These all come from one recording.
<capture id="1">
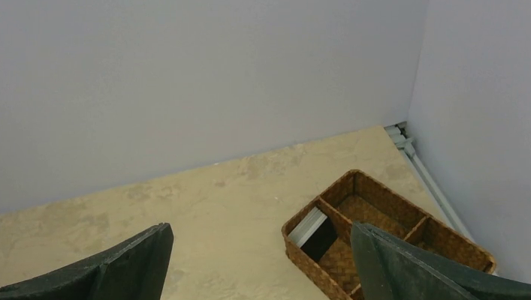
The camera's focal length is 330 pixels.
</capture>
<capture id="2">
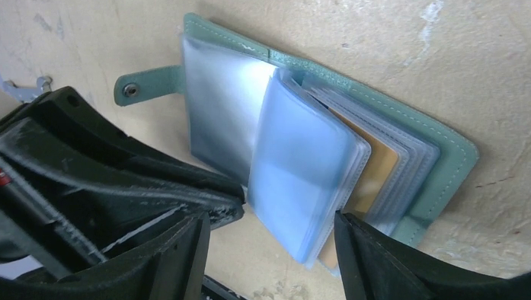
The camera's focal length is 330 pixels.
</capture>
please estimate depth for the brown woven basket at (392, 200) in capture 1 Roughly 56.1 centimeters from the viewpoint.
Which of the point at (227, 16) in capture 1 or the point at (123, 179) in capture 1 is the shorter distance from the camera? The point at (227, 16) in capture 1 sits closer.
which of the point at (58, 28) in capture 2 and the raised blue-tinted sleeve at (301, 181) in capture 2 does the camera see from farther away Farther: the point at (58, 28) in capture 2
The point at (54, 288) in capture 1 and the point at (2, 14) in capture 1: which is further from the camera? I'd go with the point at (2, 14) in capture 1.
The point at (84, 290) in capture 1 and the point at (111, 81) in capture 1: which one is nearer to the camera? The point at (84, 290) in capture 1 is closer to the camera.
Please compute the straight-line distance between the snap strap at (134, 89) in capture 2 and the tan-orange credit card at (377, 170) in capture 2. It's about 15.0 centimeters.
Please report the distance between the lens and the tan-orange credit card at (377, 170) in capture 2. About 13.2 centimeters.
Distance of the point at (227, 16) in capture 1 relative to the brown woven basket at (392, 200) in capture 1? Approximately 42.2 centimeters.
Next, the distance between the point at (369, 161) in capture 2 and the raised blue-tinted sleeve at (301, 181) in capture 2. Somewhere around 3.6 centimeters.
